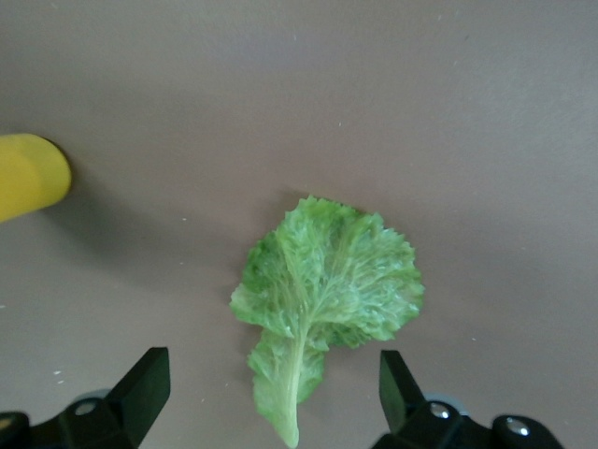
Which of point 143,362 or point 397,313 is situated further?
point 397,313

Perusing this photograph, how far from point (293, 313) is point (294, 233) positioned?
2.20 inches

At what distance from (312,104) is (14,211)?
0.180 meters

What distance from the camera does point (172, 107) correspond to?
220 millimetres

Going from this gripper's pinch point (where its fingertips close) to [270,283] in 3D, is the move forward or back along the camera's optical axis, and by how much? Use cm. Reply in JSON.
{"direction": "forward", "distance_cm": 7.6}

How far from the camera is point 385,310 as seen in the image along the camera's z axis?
0.235 metres

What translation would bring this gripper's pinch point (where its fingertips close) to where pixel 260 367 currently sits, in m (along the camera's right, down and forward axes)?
(-0.018, 0.038, 0.087)

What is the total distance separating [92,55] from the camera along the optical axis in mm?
213

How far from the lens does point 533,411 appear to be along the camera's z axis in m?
0.276

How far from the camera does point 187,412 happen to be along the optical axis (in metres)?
0.301

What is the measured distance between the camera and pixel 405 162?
0.729ft

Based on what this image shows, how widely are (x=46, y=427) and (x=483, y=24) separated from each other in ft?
0.848

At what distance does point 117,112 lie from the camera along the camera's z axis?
223 mm

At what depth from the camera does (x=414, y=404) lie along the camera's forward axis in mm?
113

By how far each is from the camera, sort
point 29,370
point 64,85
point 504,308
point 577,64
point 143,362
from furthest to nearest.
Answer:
point 29,370 → point 504,308 → point 64,85 → point 577,64 → point 143,362

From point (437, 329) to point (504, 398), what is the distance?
0.083 m

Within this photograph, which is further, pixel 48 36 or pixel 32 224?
pixel 32 224

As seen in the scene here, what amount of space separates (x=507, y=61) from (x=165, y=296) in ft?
0.874

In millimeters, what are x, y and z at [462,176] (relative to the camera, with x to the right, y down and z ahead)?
(99, -31, 223)

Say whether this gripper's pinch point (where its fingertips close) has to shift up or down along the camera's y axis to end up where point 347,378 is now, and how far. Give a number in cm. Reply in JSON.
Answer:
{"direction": "down", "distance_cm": 5.8}

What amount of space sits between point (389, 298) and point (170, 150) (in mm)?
170

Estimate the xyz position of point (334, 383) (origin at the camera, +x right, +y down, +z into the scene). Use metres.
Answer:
(0.026, 0.123, 0.281)

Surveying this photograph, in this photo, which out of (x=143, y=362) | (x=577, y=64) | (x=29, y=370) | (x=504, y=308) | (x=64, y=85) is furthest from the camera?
(x=29, y=370)

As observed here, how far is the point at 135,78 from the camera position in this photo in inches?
8.50

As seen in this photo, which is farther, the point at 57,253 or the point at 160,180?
the point at 57,253

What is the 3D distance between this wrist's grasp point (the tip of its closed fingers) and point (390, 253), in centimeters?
10.3

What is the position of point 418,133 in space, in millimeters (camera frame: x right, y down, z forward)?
(70, -56, 216)
